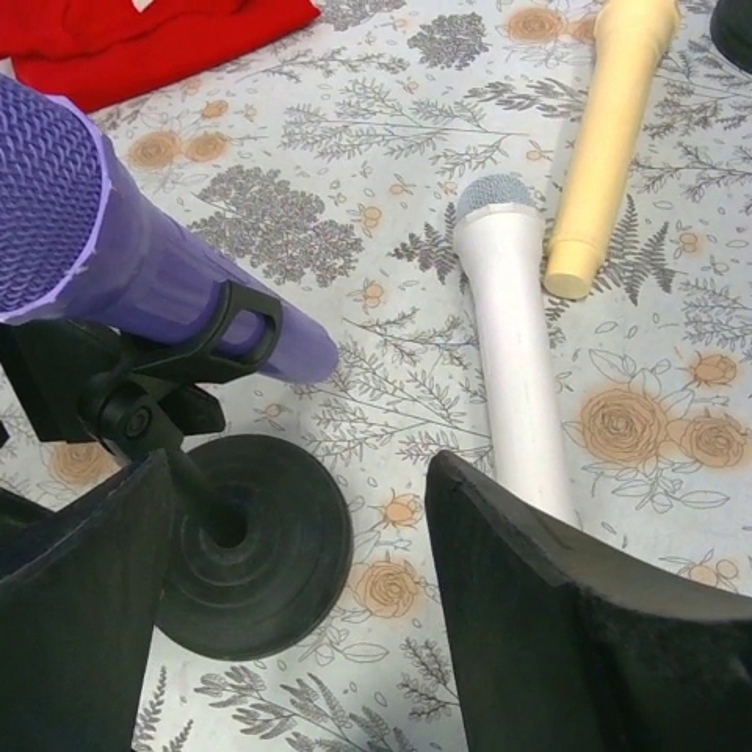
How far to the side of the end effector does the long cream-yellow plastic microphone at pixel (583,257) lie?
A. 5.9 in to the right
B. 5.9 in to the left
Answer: A
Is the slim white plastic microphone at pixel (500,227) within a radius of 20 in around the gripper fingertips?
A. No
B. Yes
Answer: B
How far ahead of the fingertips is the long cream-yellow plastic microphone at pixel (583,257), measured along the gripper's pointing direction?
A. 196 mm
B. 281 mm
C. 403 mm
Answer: A
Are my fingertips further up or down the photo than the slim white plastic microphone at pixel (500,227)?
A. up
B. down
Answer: B
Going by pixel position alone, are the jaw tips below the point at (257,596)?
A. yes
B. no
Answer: B
